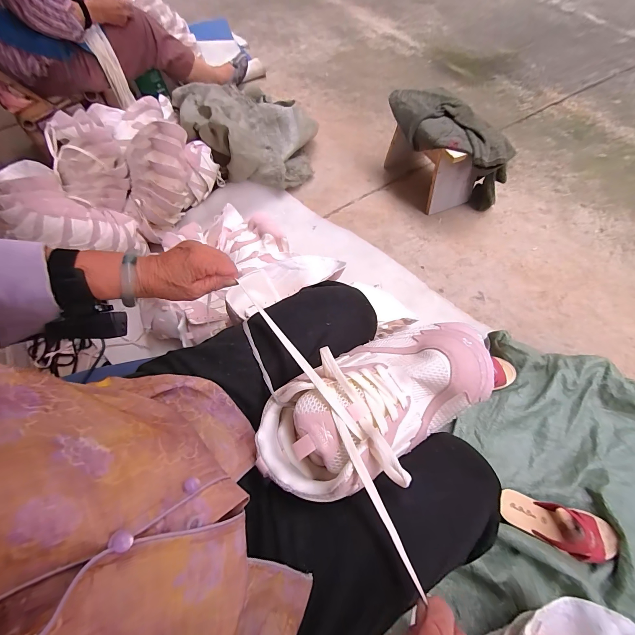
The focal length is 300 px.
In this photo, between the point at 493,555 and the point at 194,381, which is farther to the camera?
the point at 493,555

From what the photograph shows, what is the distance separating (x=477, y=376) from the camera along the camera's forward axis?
0.293 metres

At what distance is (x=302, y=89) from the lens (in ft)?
4.716

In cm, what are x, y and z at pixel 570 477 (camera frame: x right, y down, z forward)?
(55.4, 34.9, 65.5)

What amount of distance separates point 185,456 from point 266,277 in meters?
0.420

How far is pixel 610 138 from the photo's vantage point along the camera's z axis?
122.1 cm

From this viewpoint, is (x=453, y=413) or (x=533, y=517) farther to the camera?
(x=533, y=517)

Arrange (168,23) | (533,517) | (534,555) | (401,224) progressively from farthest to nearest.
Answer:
1. (168,23)
2. (401,224)
3. (533,517)
4. (534,555)

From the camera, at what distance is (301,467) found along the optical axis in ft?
1.041

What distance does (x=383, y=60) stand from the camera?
156.6cm

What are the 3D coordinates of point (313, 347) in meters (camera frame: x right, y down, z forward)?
(-0.004, 0.036, 0.350)

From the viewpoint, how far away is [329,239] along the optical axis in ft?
3.295

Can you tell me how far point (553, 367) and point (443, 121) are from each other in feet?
2.481

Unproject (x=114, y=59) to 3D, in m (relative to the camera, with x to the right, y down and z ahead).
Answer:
(-0.688, -0.875, 1.016)

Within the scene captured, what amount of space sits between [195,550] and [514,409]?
763 mm

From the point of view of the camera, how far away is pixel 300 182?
1.101 metres

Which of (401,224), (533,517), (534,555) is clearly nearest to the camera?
(534,555)

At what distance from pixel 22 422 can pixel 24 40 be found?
1260 millimetres

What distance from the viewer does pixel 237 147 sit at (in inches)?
35.48

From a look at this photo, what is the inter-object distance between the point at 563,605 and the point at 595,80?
2.090 metres

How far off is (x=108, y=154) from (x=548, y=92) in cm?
184.3

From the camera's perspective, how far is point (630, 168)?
114.2 cm

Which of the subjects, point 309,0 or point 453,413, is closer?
point 453,413
